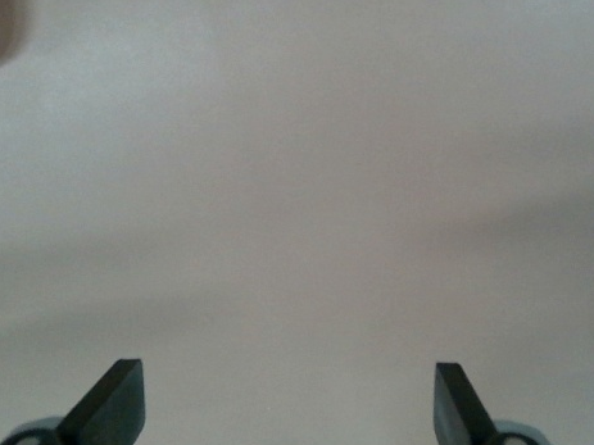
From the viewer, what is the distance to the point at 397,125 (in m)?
0.49

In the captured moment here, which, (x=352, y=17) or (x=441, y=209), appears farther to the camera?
(x=441, y=209)

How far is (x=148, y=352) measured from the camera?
0.60m

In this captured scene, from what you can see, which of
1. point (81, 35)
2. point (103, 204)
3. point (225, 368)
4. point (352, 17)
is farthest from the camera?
point (225, 368)

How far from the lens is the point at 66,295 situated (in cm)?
58.5

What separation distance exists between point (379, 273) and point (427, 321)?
3.08 inches

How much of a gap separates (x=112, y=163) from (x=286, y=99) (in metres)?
0.20

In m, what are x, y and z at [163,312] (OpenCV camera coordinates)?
(-0.150, 0.101, 0.578)

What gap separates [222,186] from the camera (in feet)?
1.73

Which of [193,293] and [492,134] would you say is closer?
[492,134]

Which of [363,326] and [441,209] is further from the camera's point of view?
[363,326]

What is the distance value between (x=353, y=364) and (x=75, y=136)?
0.39m

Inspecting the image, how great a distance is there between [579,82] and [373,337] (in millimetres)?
340

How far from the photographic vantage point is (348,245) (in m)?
0.53

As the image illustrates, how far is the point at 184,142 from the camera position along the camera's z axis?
0.52 m

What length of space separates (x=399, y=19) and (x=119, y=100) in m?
0.29

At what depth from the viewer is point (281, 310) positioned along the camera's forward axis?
56.2 cm

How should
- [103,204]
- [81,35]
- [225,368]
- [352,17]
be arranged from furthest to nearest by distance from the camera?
[225,368]
[103,204]
[81,35]
[352,17]

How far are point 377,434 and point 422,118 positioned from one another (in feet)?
1.23

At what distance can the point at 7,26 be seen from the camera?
0.50m

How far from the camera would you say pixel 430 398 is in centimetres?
57.6

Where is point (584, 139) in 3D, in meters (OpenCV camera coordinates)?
(0.287, -0.083, 0.472)

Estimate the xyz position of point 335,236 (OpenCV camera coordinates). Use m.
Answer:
(0.042, 0.015, 0.530)
